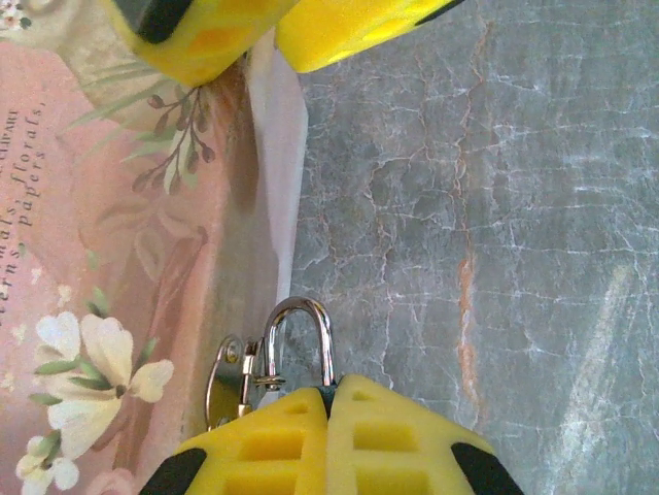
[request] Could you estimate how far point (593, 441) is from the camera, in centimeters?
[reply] About 14.1 centimeters
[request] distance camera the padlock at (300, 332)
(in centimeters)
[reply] About 16.2 centimeters
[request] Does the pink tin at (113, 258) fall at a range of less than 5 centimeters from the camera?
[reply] No
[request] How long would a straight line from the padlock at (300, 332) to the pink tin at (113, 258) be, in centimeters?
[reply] About 8.8 centimeters
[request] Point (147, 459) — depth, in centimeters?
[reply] About 8.2 centimeters
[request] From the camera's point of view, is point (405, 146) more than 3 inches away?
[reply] Yes
